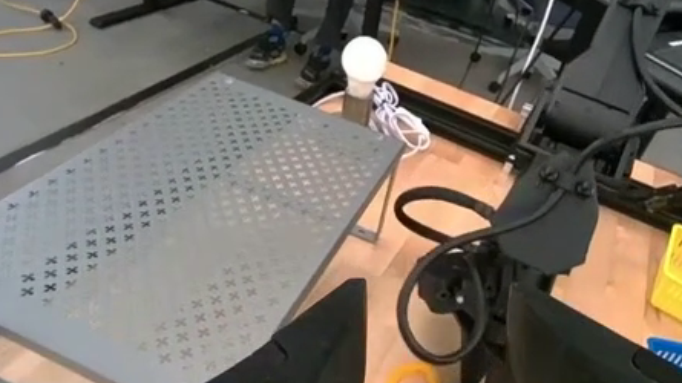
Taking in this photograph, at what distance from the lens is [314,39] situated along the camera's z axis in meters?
2.605

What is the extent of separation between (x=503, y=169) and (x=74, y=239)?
567 mm

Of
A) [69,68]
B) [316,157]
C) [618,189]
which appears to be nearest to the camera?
[316,157]

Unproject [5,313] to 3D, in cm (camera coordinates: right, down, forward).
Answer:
(-19.3, 7.1, 30.1)

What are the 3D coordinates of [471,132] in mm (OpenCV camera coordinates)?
(202, -90, 758)

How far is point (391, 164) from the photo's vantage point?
46.8cm

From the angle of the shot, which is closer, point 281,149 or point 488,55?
point 281,149

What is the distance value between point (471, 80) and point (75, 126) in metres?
1.976

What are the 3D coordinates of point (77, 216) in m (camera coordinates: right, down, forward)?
(-0.185, 0.018, 0.367)

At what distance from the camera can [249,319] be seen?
32.9 centimetres

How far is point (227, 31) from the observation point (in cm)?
322.4

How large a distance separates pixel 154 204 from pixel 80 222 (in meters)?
0.050

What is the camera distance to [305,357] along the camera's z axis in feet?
0.227

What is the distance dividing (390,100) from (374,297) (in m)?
0.318

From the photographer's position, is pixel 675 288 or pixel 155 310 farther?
pixel 675 288

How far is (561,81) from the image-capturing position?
0.388 meters

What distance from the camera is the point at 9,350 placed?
437mm

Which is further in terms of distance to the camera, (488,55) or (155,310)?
(488,55)

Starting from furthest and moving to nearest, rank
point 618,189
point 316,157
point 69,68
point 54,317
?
point 69,68, point 618,189, point 316,157, point 54,317

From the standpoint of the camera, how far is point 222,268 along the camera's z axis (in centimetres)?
35.5

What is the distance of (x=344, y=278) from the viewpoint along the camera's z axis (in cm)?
55.9

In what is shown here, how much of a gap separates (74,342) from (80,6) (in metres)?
3.354

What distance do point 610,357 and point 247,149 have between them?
16.17 inches
